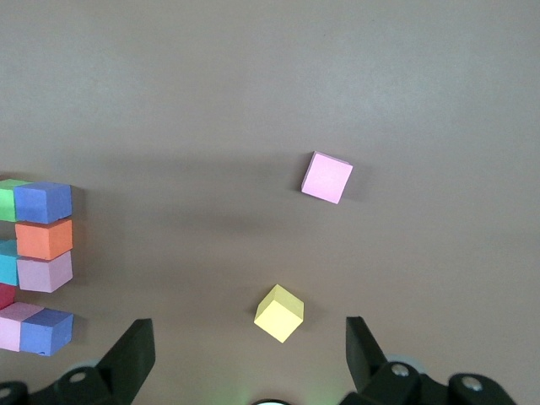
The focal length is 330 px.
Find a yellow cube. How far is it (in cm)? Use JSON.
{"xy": [280, 313], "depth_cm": 55.6}
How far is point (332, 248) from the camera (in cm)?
57.8
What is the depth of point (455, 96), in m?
0.50
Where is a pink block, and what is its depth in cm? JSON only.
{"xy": [326, 177], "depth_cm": 49.1}
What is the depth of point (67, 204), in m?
0.60
